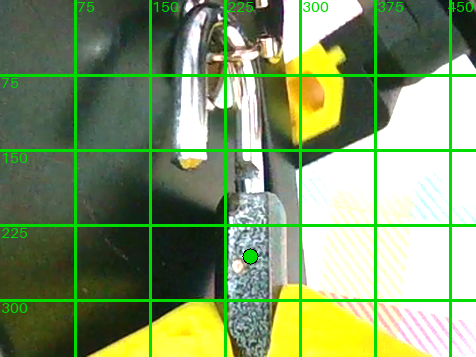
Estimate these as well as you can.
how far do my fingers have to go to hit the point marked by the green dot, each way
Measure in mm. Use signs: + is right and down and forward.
0, -13, 4

